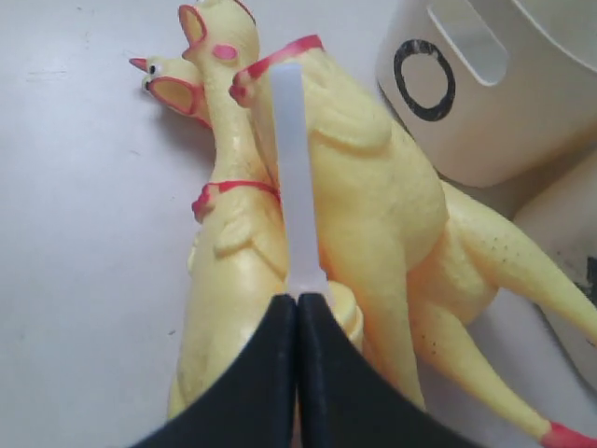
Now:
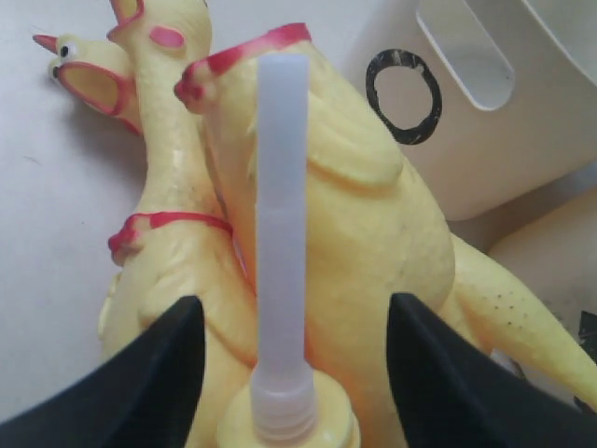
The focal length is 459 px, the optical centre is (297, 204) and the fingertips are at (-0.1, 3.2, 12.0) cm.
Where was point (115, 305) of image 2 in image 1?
[198, 250]
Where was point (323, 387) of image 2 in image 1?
[336, 288]
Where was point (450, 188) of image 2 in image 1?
[471, 157]
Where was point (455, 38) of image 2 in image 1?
[459, 27]
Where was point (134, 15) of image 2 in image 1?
[200, 38]
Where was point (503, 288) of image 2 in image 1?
[499, 233]
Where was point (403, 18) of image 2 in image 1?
[418, 13]
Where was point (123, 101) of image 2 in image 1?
[196, 103]
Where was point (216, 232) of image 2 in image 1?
[265, 194]
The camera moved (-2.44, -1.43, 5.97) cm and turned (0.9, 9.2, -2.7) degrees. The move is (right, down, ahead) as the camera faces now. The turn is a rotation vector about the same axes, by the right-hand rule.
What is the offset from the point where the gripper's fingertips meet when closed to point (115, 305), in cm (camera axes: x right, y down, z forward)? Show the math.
In image 1: (198, 250)
Lens distortion: small
Without the rotation = (198, 250) rotated by (-0.9, -9.2, 2.7) degrees = (115, 253)
Shift in y = 253 − 305 = -52 px
Pixels from centre = 253 − 204 = 49 px
Depth = (focal length × move down − pixels from centre × move ahead) ÷ shift = (459 × (-1.43) − 49 × 5.97) ÷ (-52) = (-656.37 − 292.53) ÷ (-52) = -948.9 ÷ (-52) = 18.2 cm
Right of the camera = (x − centre x) × depth ÷ focal length = (115 − 297) × 18.2 ÷ 459 = -7.2 cm
Down from the camera = (y − centre y) × depth ÷ focal length = (305 − 204) × 18.2 ÷ 459 = 4.0 cm
From the fingertips = (right, down, depth) − fingertips = (-7.2, 4.0, 18.2) − (-0.1, 3.2, 12.0) = (-7.1, 0.8, 6.2) cm
Would closing now pinch that exact spot? no
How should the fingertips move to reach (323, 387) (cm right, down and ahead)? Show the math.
In image 1: (336, 288)
Lens distortion: small
Without the rotation = (336, 288) rotated by (-0.9, -9.2, 2.7) degrees = (258, 295)
Shift in y = 295 − 387 = -92 px
Pixels from centre = 295 − 204 = 91 px
Depth = (focal length × move down − pixels from centre × move ahead) ÷ shift = (459 × (-1.43) − 91 × 5.97) ÷ (-92) = (-656.37 − 543.27) ÷ (-92) = -1199.64 ÷ (-92) = 13.0 cm
Right of the camera = (x − centre x) × depth ÷ focal length = (323 − 297) × 13.0 ÷ 459 = 0.7 cm
Down from the camera = (y − centre y) × depth ÷ focal length = (387 − 204) × 13.0 ÷ 459 = 5.2 cm
From the fingertips = (right, down, depth) − fingertips = (0.7, 5.2, 13.0) − (-0.1, 3.2, 12.0) = (0.8, 2.0, 1.0) cm
Would closing now pinch that exact spot? no
